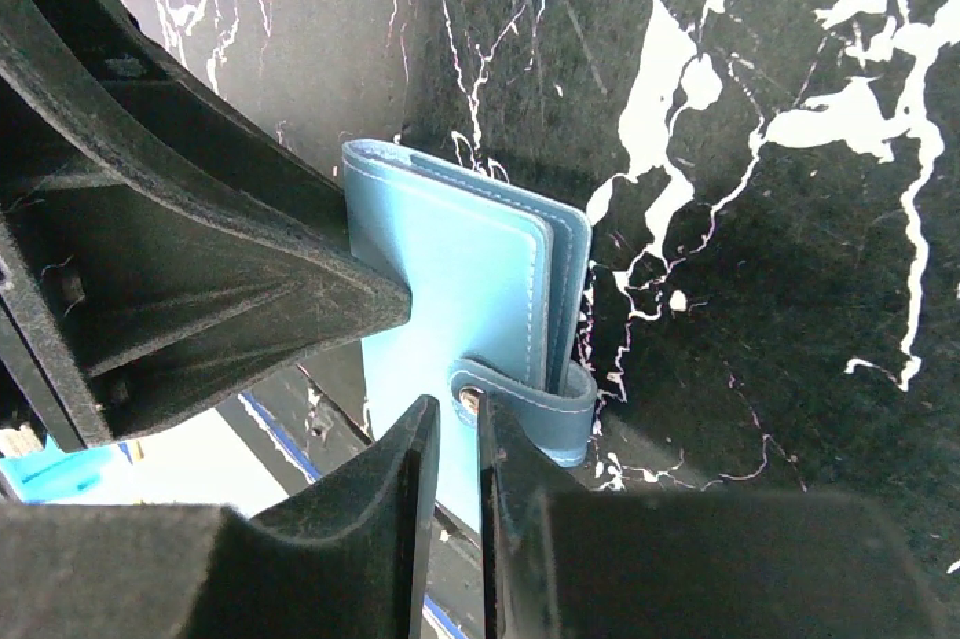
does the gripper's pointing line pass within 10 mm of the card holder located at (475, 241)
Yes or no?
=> No.
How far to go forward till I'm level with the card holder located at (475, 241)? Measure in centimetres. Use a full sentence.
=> The approach depth from the fingertips to the card holder located at (475, 241) is about 2.3 cm.
